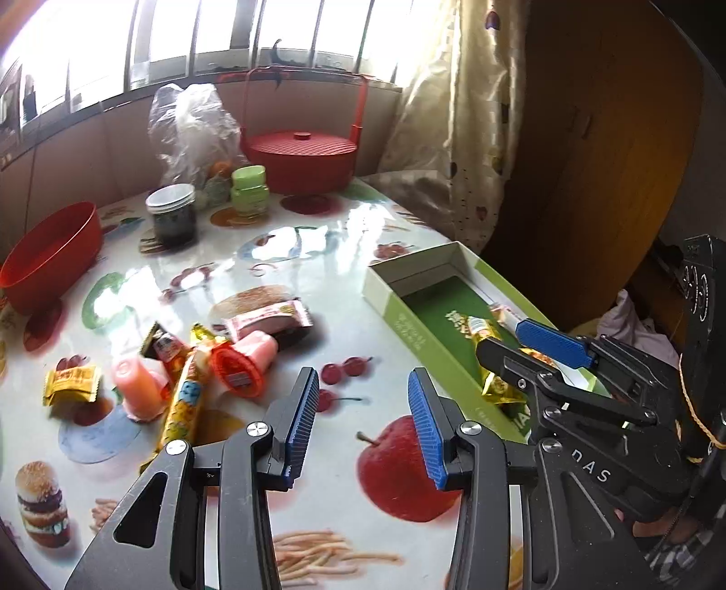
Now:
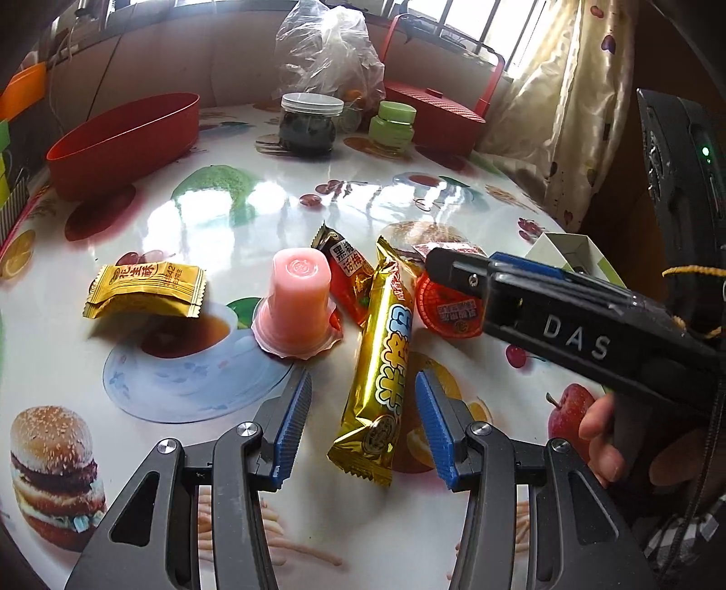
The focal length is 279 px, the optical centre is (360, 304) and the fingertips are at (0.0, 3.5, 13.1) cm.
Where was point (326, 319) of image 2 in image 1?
[156, 394]
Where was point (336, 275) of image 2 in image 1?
[162, 362]
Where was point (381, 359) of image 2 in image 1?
[169, 418]
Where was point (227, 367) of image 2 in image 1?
[112, 428]
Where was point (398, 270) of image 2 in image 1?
[195, 352]
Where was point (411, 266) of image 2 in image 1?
[211, 344]
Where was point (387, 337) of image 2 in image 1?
[176, 403]
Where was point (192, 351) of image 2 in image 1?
[97, 420]
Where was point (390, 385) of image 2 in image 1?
[173, 435]
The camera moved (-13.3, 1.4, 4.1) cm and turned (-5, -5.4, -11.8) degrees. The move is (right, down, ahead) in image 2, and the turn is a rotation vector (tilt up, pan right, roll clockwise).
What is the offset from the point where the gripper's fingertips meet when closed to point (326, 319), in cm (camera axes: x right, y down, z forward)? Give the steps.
Match in image 1: (156, 394)
Lens distortion: too large to triangulate
Depth by eye ≈ 13.8 cm
Right of the camera = (x - centre x) × depth / focal length = (326 - 360) × 13.8 / 279 = -1.7 cm
Down from the camera = (y - centre y) × depth / focal length = (319 - 304) × 13.8 / 279 = 0.7 cm
From the fingertips = (right, down, depth) - fingertips = (-1.7, 0.7, 13.8) - (0.0, 3.5, 13.1) = (-1.7, -2.8, 0.7) cm
Between the fingers? no
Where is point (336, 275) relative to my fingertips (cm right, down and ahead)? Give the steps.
Match in image 1: (162, 362)
Lens distortion: too large to triangulate
Depth by eye ≈ 15.5 cm
Right of the camera = (x - centre x) × depth / focal length = (336 - 360) × 15.5 / 279 = -1.3 cm
Down from the camera = (y - centre y) × depth / focal length = (275 - 304) × 15.5 / 279 = -1.6 cm
From the fingertips = (right, down, depth) - fingertips = (-1.3, -1.6, 15.5) - (0.0, 3.5, 13.1) = (-1.3, -5.1, 2.4) cm
Between the fingers? no
